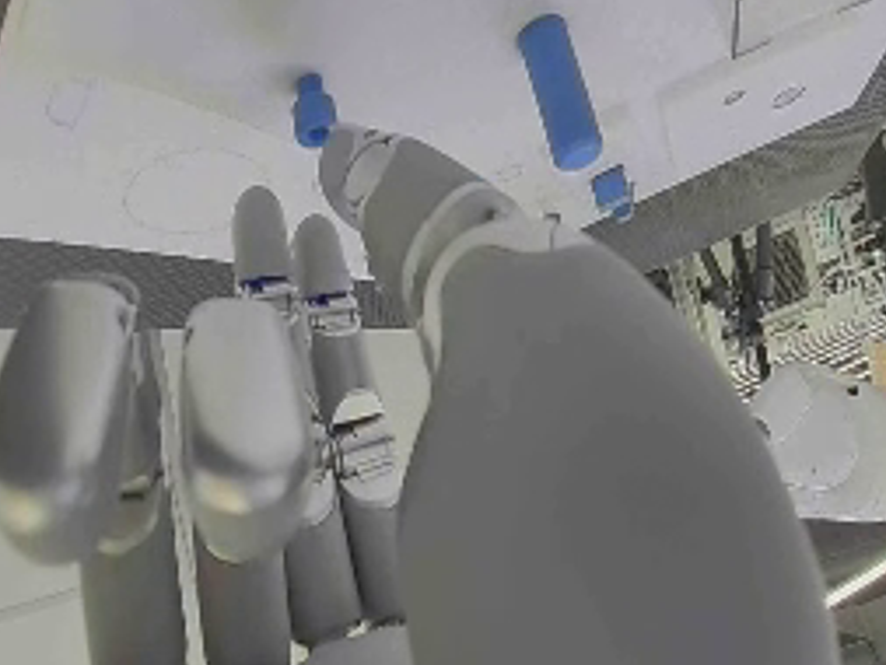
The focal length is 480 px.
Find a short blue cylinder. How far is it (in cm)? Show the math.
Pixel: (548, 47)
Opposite edges: (538, 18), (582, 166)
Apparent size = √((582 − 538)² + (166 − 18)²) = 154 px
Real size ≈ 4.2 cm
Depth = focal length × real size / apparent size = 480 × 4.2 / 154 = 13.1 cm
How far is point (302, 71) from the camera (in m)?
0.137
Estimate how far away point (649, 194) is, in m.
0.344
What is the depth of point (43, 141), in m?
0.129
